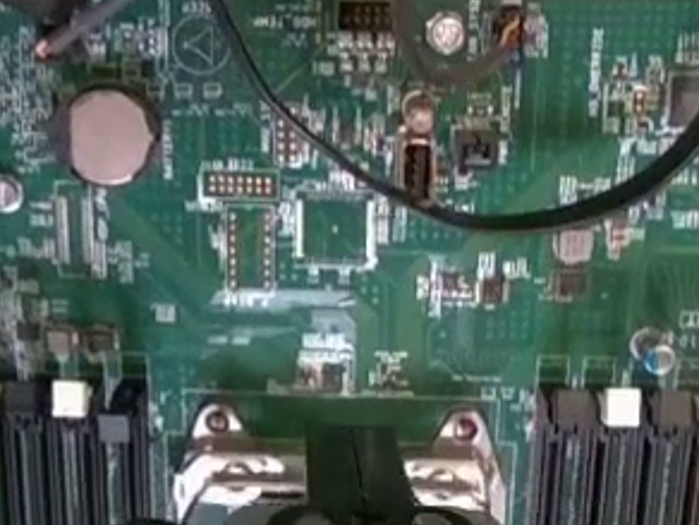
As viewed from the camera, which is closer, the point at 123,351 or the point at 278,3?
the point at 278,3

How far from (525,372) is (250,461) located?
0.213 ft

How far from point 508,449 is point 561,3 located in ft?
0.33

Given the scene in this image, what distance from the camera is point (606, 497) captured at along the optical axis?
0.22 meters

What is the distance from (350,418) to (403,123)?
0.225 feet

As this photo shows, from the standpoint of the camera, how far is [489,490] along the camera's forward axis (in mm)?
219

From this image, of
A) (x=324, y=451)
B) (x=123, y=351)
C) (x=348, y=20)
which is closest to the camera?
(x=324, y=451)

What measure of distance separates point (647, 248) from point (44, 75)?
0.13 meters

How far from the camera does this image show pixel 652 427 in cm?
20.4

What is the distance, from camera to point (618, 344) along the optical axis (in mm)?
213

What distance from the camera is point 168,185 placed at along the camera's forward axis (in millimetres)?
202

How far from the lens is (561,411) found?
198 millimetres

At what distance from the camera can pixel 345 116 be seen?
0.20m

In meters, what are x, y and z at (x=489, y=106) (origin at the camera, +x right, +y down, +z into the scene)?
(0.029, -0.033, 0.198)

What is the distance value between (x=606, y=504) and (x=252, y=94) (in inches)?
4.80

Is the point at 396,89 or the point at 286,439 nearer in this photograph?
the point at 396,89

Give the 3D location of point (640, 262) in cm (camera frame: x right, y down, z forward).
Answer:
(6.2, 0.0, 20.8)

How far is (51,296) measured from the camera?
8.27 inches

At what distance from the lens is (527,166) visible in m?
0.20

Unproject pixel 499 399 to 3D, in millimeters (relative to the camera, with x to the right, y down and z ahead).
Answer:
(33, 30, 218)

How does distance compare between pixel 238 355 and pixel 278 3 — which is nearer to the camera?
pixel 278 3

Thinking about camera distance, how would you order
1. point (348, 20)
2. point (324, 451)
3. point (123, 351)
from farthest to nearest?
point (123, 351) → point (348, 20) → point (324, 451)

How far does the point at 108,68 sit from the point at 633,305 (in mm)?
124
